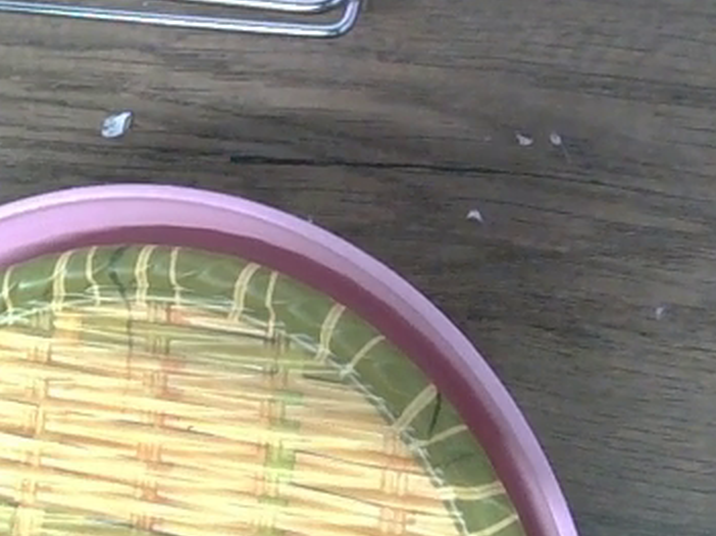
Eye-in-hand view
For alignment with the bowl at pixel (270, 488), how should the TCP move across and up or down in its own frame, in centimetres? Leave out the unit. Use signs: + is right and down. [-1.7, 5.2]
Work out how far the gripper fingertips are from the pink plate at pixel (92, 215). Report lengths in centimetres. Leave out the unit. 10.8
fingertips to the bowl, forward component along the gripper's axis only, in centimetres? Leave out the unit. 5.6
